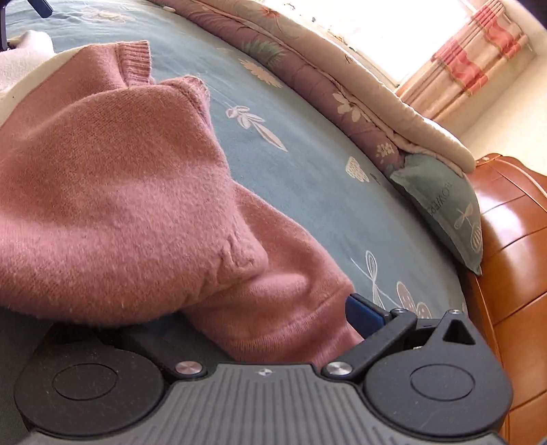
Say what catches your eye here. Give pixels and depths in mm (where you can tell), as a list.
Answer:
- orange wooden headboard (513, 257)
- sweater (113, 192): 77 mm
- grey-green pillow (444, 205): 591 mm

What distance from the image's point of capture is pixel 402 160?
715 mm

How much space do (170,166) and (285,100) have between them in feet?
1.903

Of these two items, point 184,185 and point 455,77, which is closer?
point 184,185

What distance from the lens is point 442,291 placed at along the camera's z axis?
1.525 ft

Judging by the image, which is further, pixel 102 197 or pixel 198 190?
pixel 198 190

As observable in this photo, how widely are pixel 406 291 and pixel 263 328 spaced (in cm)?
32.1

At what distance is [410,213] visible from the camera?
635 mm

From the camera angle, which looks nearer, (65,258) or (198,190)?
(65,258)

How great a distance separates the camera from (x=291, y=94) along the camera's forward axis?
2.156 feet

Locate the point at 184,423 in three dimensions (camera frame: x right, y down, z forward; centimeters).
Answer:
(-1.6, 3.7, 3.8)

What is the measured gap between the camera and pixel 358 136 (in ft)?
2.357

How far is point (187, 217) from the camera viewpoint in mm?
93

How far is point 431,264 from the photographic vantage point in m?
0.504

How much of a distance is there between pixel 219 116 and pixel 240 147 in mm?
67

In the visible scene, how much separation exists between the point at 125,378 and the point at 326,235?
0.270m

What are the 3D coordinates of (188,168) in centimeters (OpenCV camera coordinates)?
(-3.2, -2.8, 10.1)

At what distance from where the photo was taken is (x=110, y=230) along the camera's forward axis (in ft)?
0.235
